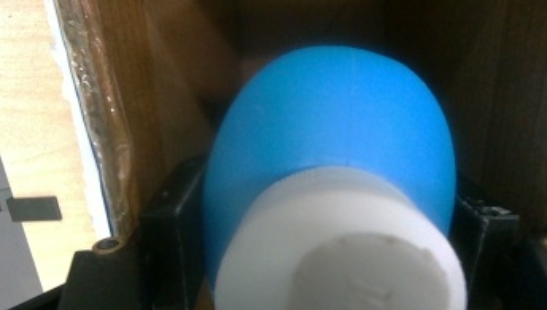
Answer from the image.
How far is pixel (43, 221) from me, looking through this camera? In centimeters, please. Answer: 29.5 centimeters
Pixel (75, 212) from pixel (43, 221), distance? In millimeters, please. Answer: 33 millimeters
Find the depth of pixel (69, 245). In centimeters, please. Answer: 30.0 centimeters
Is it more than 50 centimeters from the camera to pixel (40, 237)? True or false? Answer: False
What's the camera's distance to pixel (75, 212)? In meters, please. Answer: 0.289 meters
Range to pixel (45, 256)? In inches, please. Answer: 12.0 inches
